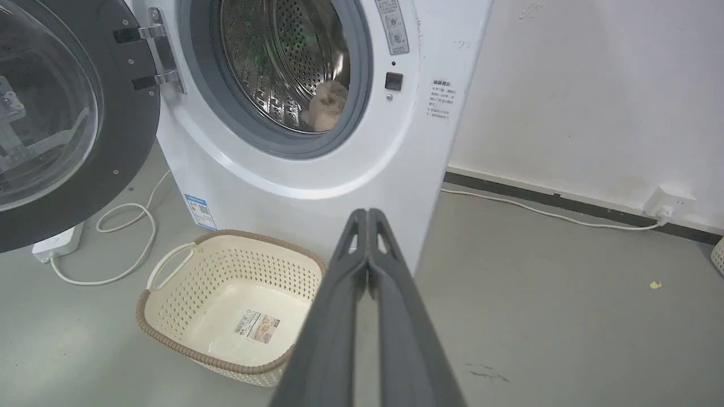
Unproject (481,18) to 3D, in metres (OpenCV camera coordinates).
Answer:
(0.129, -0.196, 0.288)

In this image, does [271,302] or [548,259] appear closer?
[271,302]

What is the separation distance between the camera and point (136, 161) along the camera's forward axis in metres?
0.494

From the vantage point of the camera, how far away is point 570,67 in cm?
70.7

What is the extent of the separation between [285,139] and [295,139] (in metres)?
0.023

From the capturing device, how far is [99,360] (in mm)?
520

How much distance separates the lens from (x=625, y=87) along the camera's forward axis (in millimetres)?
690

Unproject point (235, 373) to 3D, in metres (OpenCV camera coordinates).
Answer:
(-0.190, 0.263, 0.413)

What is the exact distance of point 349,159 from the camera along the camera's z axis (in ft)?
1.569

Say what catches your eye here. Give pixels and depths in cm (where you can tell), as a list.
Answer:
- wall socket (665, 200): 78.4 cm
- white power strip (56, 242)

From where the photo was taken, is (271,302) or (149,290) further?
(271,302)

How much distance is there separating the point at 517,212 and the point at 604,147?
30.5 centimetres

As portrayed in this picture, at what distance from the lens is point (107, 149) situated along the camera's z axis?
0.441 metres

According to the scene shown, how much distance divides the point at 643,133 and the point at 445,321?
30.18 inches

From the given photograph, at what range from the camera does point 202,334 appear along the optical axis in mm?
564

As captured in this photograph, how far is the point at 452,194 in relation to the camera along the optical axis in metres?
0.987

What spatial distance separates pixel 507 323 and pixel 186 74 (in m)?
0.836

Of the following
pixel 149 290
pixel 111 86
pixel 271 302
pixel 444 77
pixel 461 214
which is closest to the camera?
pixel 444 77
